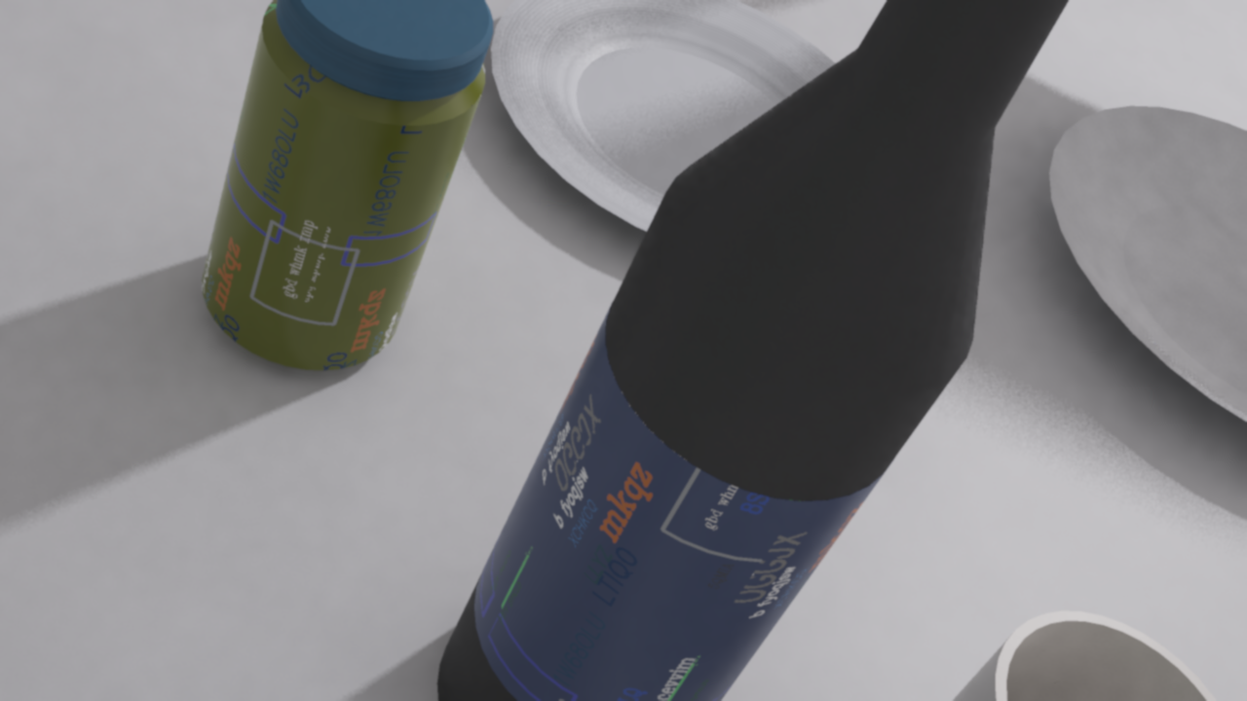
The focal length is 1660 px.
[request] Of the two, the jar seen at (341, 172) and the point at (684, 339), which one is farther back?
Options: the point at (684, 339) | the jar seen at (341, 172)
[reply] the jar seen at (341, 172)
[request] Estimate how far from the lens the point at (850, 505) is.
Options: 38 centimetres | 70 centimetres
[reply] 38 centimetres
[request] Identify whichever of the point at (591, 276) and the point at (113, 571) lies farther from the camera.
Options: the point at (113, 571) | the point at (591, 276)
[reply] the point at (591, 276)
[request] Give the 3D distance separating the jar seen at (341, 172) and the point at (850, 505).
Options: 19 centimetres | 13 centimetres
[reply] 19 centimetres
